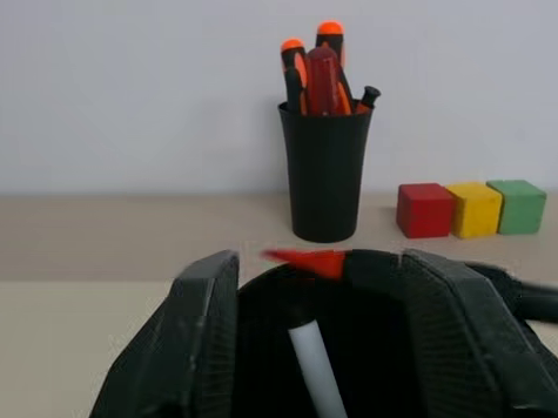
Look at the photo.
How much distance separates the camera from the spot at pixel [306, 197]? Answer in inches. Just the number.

15.9

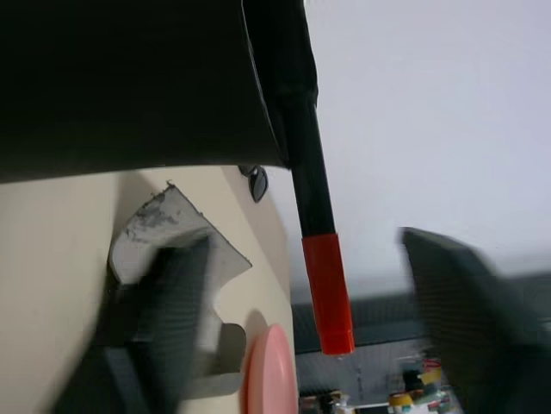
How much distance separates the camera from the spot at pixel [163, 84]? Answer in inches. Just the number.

2.7

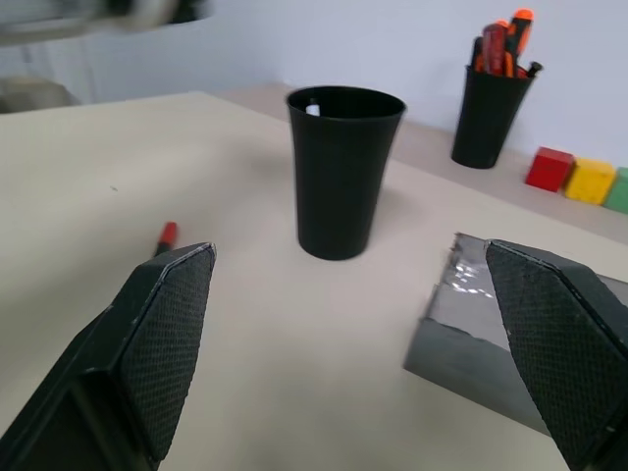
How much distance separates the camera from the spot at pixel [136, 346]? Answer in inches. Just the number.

2.4

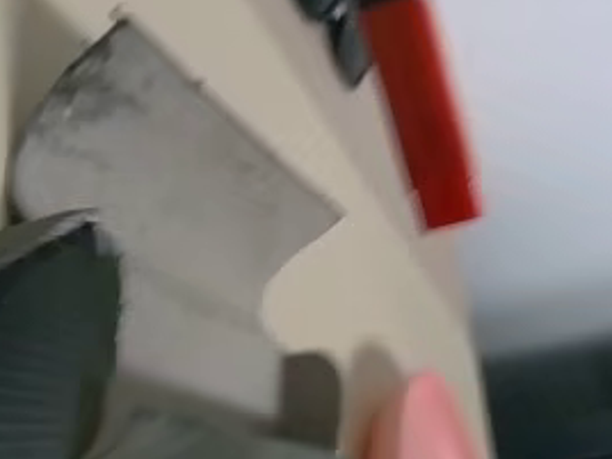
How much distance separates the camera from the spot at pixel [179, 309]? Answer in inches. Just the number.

11.6

